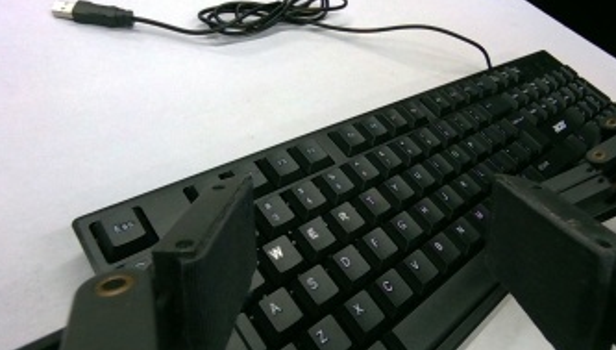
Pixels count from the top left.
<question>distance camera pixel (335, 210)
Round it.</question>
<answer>0.19 meters</answer>
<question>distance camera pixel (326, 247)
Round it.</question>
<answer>0.18 meters</answer>
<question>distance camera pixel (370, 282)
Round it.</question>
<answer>0.18 meters</answer>
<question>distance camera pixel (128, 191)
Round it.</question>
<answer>0.20 meters</answer>
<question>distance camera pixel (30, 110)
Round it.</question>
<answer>0.22 meters</answer>
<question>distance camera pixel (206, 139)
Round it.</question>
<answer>0.23 meters</answer>
